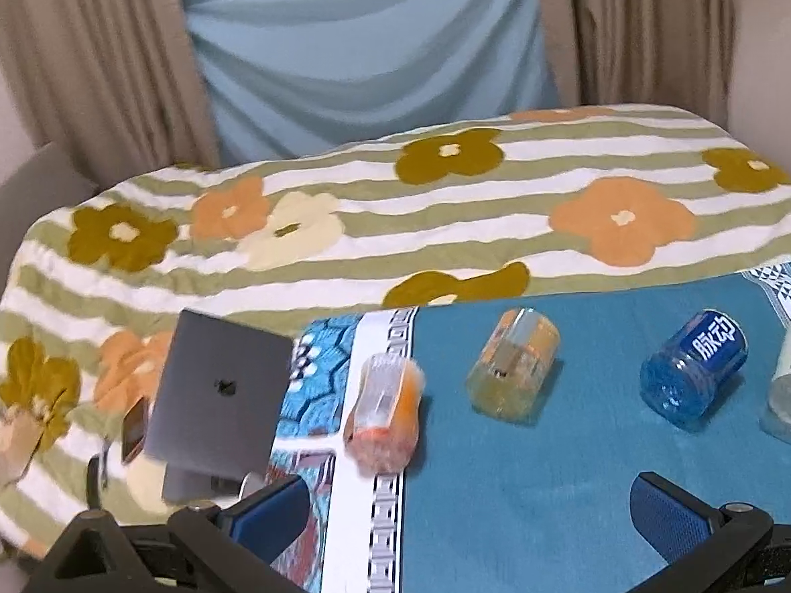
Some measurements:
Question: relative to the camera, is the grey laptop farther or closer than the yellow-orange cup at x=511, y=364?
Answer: farther

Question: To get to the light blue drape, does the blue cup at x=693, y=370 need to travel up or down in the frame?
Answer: up

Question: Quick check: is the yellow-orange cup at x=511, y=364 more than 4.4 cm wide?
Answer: Yes

